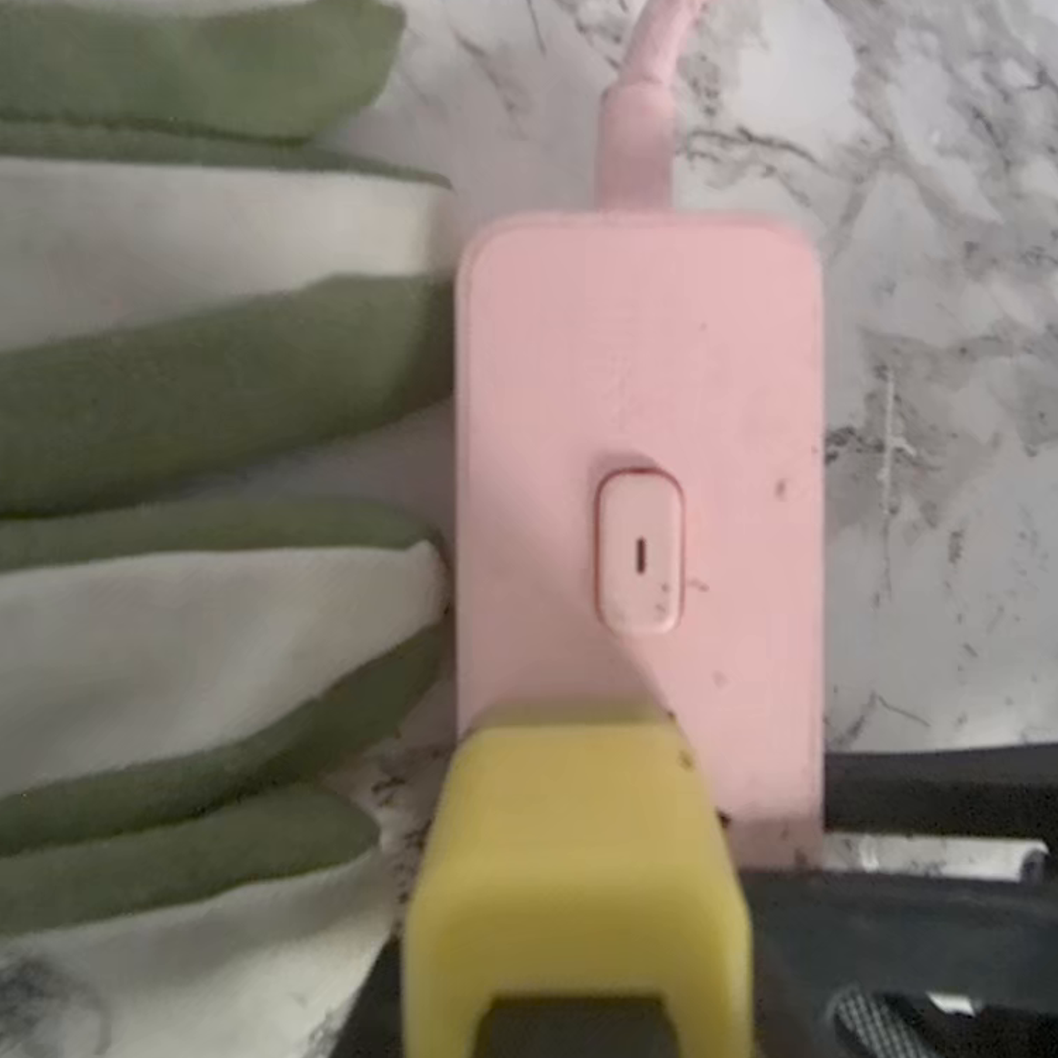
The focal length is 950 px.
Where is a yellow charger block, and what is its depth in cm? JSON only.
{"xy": [573, 876], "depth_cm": 6.6}
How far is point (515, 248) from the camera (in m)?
0.097
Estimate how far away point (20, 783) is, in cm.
9.4
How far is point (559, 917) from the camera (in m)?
0.065
